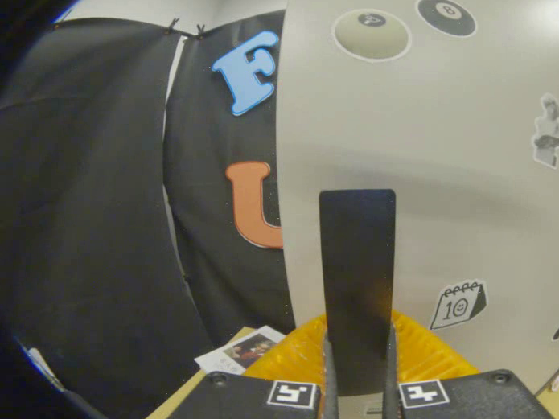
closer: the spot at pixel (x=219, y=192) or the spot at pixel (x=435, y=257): The spot at pixel (x=435, y=257)
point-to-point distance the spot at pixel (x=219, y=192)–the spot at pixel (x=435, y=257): 88 centimetres
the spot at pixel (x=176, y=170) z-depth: 103 centimetres
